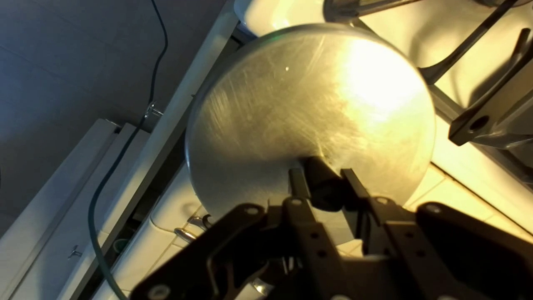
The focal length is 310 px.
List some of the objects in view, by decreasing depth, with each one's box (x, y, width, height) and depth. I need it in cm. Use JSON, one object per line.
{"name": "white drawer", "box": [12, 125, 136, 175], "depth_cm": 69.6}
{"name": "white gas stove", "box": [235, 0, 298, 232], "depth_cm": 24.1}

